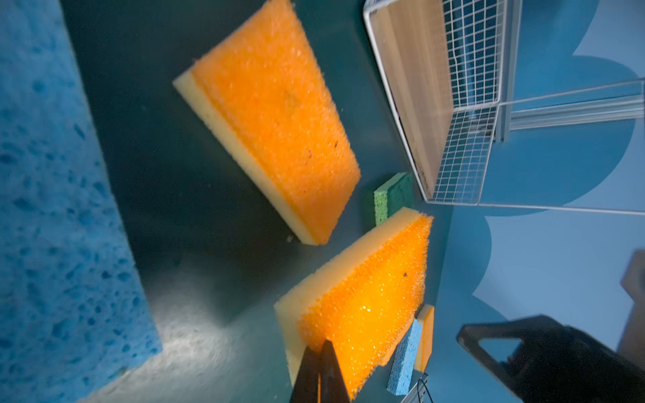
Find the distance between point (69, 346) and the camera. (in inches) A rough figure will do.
About 3 in.
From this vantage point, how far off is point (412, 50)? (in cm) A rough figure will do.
About 25 cm.
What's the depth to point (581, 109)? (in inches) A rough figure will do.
About 20 in.
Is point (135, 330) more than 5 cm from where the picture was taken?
Yes.
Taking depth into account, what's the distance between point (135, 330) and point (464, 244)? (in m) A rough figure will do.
About 0.71 m.
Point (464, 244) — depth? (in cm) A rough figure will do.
About 62 cm.
